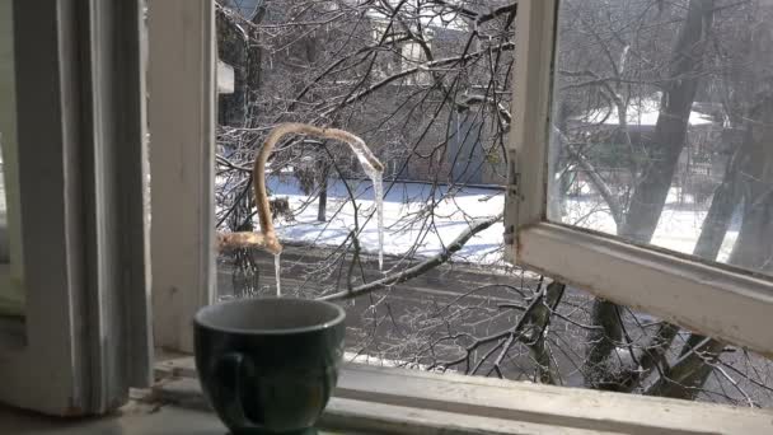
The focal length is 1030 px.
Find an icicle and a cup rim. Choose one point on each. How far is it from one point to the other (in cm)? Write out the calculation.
Icicle: pixel (376, 188), depth ≈ 106.5 cm
Cup rim: pixel (273, 331), depth ≈ 59.2 cm
Difference across the image ≈ 10.9 cm
Depth difference = 106.5 - 59.2 = 47.3 cm
Total distance = √(difference across the image² + depth difference²) = √(10.9² + 47.3²) = 48.5 cm
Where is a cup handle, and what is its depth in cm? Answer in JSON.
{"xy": [237, 374], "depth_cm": 58.6}
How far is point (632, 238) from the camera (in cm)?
72.8
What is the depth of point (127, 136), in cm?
66.6
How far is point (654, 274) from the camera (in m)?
0.681
